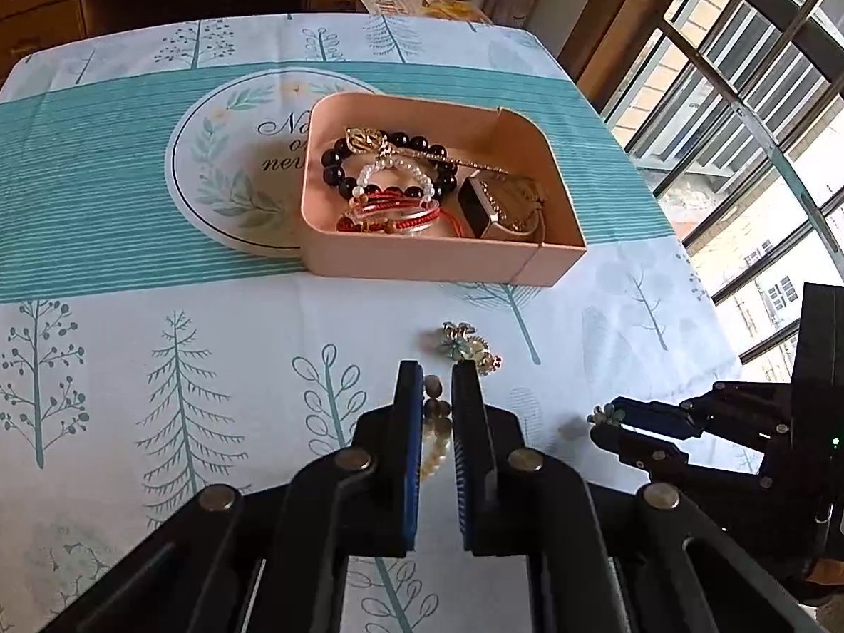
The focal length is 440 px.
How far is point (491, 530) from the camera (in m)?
0.066
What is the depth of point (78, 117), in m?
0.277
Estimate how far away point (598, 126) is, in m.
0.444
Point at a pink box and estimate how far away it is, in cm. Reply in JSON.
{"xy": [488, 137], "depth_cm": 34.6}
